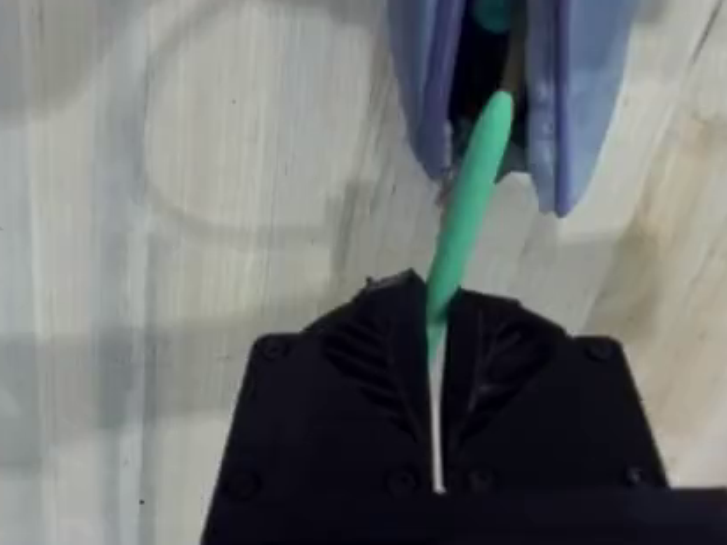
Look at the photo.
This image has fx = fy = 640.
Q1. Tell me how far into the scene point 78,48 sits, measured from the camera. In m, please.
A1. 0.286 m

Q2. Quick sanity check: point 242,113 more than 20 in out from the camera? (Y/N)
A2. N

